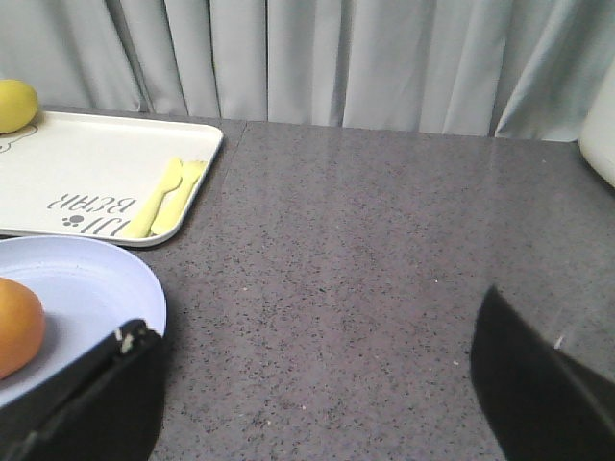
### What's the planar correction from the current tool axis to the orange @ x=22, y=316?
The gripper should go 191 millimeters to the left and 100 millimeters down.

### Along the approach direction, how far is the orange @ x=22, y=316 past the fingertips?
Roughly 174 millimeters.

